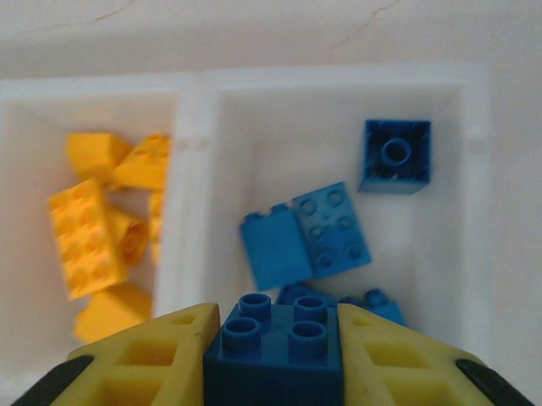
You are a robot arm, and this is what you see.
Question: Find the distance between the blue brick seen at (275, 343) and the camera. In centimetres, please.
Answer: around 7.6 cm

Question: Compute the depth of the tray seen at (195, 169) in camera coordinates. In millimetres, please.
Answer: around 145 mm

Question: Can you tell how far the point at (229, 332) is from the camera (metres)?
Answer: around 0.074 m

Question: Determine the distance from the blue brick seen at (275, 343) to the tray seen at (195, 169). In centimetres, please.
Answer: around 9.0 cm

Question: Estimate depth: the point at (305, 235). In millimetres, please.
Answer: around 185 mm

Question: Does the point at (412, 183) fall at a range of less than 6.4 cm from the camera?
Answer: nope

